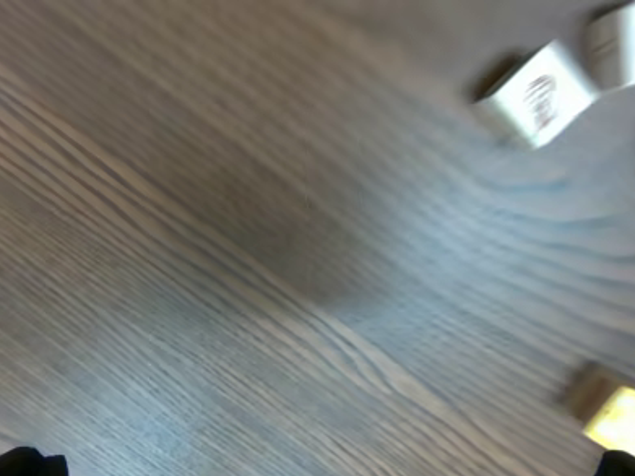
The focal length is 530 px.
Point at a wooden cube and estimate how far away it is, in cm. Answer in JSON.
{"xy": [530, 106], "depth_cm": 21.5}
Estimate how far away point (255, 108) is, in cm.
24.8
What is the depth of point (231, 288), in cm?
26.8
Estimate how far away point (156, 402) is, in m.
0.285
